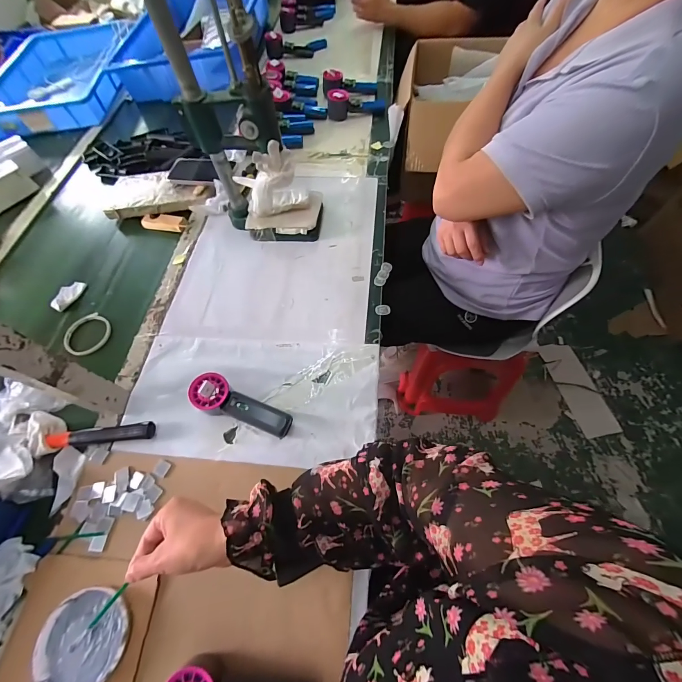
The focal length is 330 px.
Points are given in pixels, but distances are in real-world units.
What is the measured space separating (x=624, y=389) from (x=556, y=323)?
33.0 centimetres

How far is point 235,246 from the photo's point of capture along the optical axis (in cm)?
70.8

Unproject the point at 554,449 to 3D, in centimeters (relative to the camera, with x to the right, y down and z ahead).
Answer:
(74.0, 37.6, 114.4)

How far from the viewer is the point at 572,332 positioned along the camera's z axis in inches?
52.58

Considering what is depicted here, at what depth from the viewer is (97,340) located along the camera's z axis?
629 millimetres

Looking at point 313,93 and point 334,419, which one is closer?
point 334,419

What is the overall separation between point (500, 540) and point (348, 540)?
0.611ft

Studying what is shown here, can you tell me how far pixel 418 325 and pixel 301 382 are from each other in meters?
0.44

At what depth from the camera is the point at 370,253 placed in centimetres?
67.4

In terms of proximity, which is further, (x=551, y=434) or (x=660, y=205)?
(x=660, y=205)

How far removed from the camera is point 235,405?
0.50 metres

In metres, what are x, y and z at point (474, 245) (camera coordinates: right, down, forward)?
(0.234, -0.166, 0.576)

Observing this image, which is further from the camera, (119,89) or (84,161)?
(119,89)

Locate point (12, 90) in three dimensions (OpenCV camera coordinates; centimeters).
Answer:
(-106.2, -80.8, 106.4)

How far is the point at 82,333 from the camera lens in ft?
2.08

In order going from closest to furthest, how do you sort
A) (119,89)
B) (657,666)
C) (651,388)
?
(657,666), (119,89), (651,388)

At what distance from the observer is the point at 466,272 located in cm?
68.3

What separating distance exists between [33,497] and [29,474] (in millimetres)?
34

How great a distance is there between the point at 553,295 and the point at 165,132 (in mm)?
1085

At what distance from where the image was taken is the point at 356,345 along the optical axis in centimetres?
57.4

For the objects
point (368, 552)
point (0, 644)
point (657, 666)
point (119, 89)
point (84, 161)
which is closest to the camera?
point (657, 666)

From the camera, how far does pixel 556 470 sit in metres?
1.11

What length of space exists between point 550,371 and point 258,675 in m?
1.31
